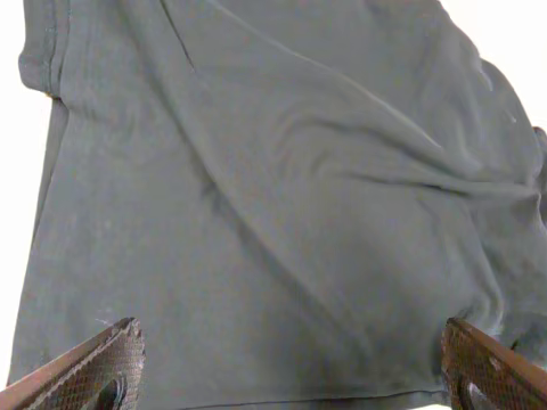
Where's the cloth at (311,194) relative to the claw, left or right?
right
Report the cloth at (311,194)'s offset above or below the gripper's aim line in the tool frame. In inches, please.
2.5 inches down
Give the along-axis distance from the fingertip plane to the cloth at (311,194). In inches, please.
9.1 inches
